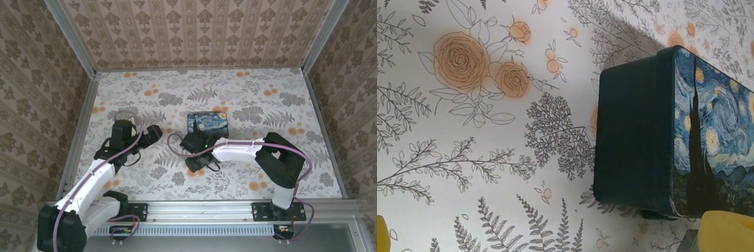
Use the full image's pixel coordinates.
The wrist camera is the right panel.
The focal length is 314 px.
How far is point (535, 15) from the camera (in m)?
0.254
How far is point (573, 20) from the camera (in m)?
0.281
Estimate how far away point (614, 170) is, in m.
0.254
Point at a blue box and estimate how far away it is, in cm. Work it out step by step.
Location: (679, 136)
Endpoints: (679, 46), (679, 217)
Size in the image = 217 - 46 = 171 px
Actual size ≈ 12.6 cm
Depth = focal length * actual size / size in the image = 314 * 12.6 / 171 = 23.1 cm
